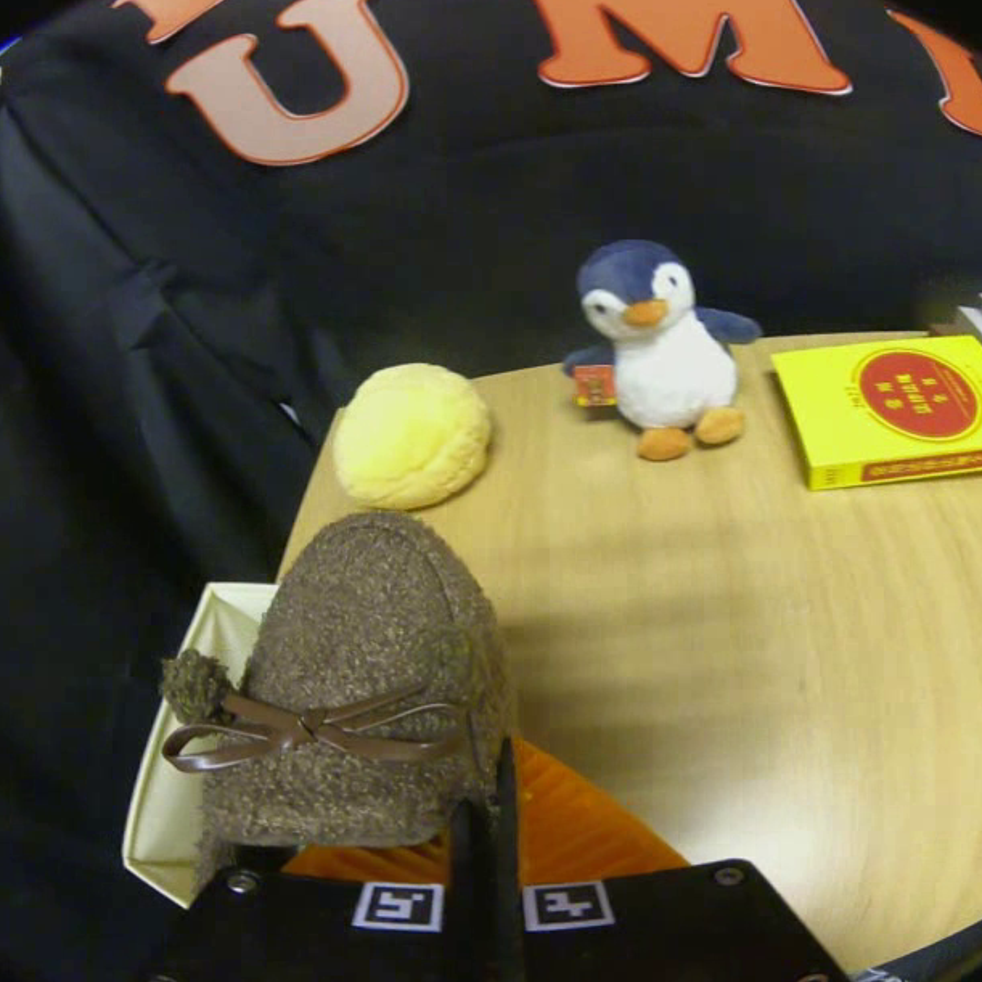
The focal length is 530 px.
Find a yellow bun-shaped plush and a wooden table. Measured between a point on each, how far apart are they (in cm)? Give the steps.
Yellow bun-shaped plush: at (412, 436), depth ≈ 47.2 cm
Wooden table: at (826, 654), depth ≈ 33.2 cm
Difference in the image plane ≈ 38.7 cm
Depth difference = 47.2 − 33.2 = 14.0 cm
Total distance = √(difference in the image plane² + depth difference²) = √(38.7² + 14.0²) = 41.2 cm
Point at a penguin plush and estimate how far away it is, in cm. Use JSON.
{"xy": [661, 349], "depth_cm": 41.9}
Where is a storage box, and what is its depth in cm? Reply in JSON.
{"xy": [167, 823], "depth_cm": 26.6}
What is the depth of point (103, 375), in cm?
62.6
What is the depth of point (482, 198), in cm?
51.7
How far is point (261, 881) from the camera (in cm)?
6.1
